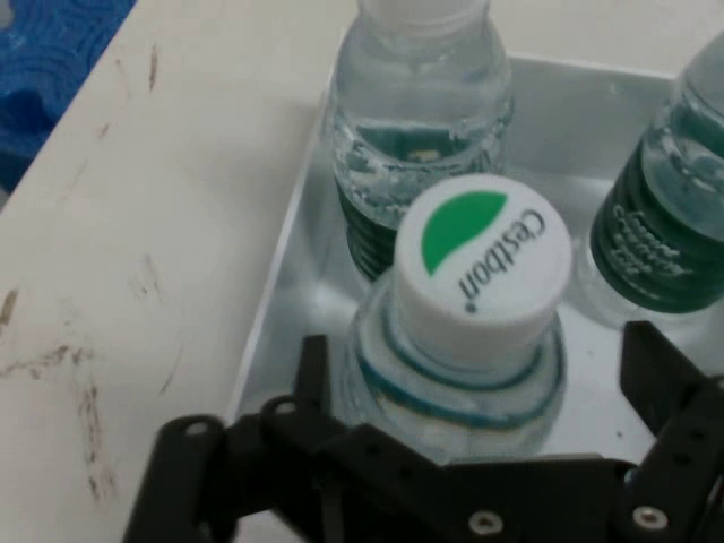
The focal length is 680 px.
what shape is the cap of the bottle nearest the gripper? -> it's round, like a short cylinder with a flat top.
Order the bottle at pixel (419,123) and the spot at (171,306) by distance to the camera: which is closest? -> bottle at pixel (419,123)
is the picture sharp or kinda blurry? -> a bit soft and blurry
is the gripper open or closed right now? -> it's open
